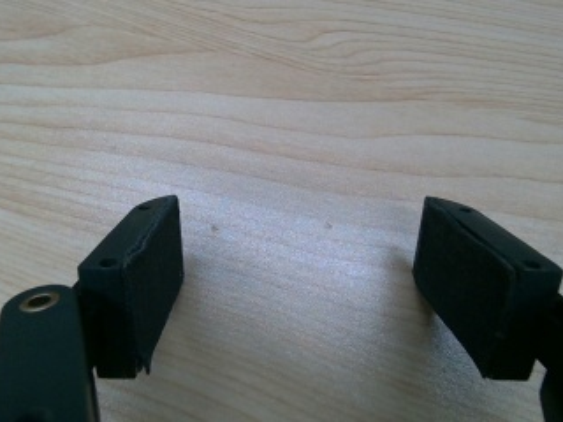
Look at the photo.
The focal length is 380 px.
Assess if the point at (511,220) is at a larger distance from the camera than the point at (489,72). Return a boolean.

false

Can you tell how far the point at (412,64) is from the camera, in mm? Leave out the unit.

148

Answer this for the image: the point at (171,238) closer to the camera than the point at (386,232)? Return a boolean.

true

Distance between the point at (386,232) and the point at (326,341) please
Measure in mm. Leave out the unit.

36

